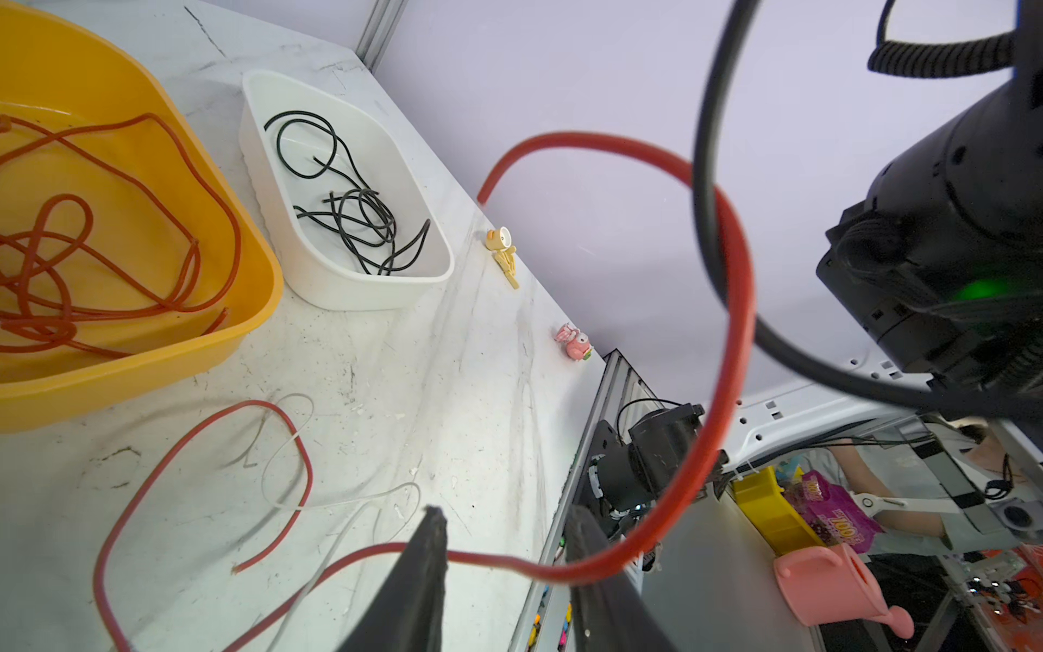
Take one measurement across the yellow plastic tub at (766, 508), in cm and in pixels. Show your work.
True size ≈ 7.6 cm
Edge pixels: (757, 528), (791, 505)
Apparent size = √((791 − 757)² + (528 − 505)²) = 41 px
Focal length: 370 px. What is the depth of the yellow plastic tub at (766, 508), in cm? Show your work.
Distance from the camera = focal length × true size / apparent size = 370 × 7.6 / 41 = 68.6 cm
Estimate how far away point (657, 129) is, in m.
0.580
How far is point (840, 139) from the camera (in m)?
0.500
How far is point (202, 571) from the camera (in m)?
0.198
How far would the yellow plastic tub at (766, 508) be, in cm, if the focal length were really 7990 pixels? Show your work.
Distance from the camera = focal length × true size / apparent size = 7990 × 7.6 / 41 = 1481.1 cm
